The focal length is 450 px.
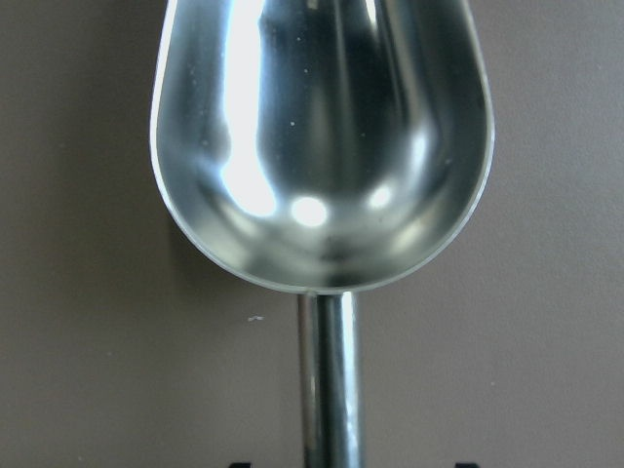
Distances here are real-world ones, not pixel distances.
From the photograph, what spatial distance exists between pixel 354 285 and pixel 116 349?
10.7cm

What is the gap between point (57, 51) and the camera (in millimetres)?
169

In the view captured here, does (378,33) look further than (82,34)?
No

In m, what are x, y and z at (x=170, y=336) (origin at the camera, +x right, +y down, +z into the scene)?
(-0.057, 0.042, 0.180)

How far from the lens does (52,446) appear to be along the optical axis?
18.3cm

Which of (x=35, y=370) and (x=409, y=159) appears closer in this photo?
(x=409, y=159)

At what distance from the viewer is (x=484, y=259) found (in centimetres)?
17.9

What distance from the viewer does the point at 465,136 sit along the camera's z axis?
13.6cm

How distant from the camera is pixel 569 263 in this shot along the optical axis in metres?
0.179

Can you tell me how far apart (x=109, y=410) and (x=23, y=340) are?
44 mm

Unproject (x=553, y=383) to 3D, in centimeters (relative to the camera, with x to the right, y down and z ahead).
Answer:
(9.8, 6.2, 18.4)

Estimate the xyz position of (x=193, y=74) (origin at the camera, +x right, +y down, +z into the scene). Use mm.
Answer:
(-35, -47, 134)

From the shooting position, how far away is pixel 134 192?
0.175 metres

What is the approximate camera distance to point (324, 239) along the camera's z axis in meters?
0.137

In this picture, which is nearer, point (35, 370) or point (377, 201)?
point (377, 201)

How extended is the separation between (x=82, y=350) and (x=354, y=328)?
0.109m

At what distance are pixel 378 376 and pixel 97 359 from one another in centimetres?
11.3

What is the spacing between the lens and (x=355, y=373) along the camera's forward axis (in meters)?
0.175

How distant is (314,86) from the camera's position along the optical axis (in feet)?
0.483

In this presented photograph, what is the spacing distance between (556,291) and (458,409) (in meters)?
0.062

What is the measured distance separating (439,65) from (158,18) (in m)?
0.105
